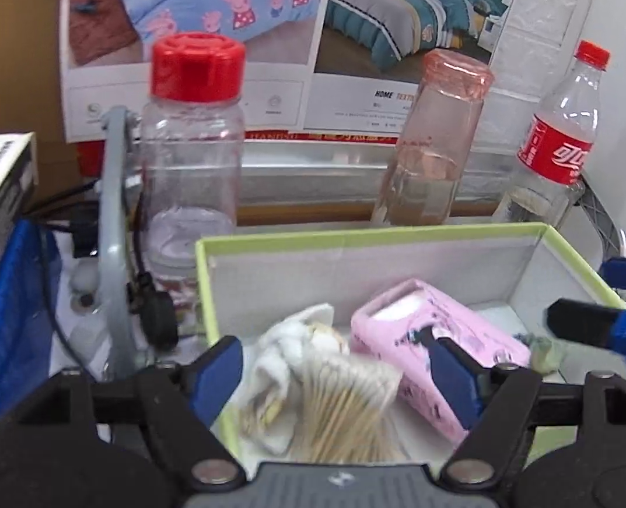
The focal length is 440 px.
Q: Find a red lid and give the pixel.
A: (198, 70)
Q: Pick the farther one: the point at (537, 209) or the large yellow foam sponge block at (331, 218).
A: This photo doesn't show any large yellow foam sponge block.
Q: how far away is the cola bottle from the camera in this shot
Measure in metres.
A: The depth is 0.313 m.
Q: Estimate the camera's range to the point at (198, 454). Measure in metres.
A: It's 0.066 m away.
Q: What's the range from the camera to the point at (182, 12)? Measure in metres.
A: Looks like 0.277 m.
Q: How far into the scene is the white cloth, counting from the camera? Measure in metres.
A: I'd say 0.250 m.
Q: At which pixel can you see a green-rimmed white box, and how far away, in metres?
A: (366, 234), 0.278 m
